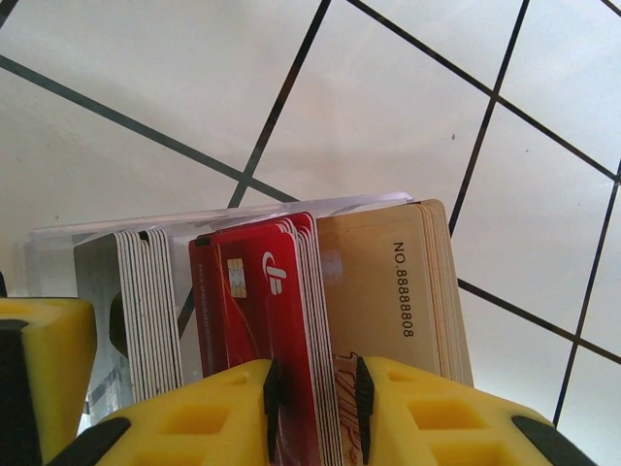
[request] Depth of the point at x=571, y=370 from the viewer, in m?
[reply] 0.209m
[request] Depth of the point at x=505, y=293 from the viewer, in m?
[reply] 0.197m
[request] Depth of the point at x=70, y=232 from the viewer, in m?
[reply] 0.136m
[request] Depth of the point at x=581, y=373 from the viewer, in m?
[reply] 0.211m
[request] Depth of the point at x=378, y=94 from the viewer, in m?
[reply] 0.179m
